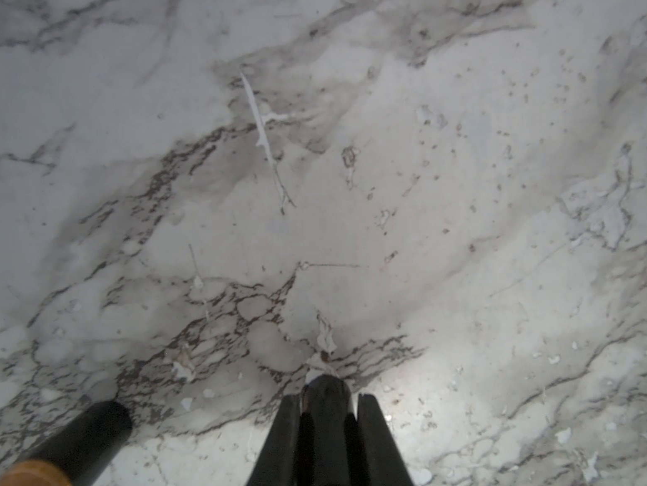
i need the depth for pixel (625, 229) ~4.4 inches
Pixel (528, 75) — depth? ~4.1 inches
Out of pixel (389, 452) and pixel (270, 404), which is closer in? pixel (389, 452)
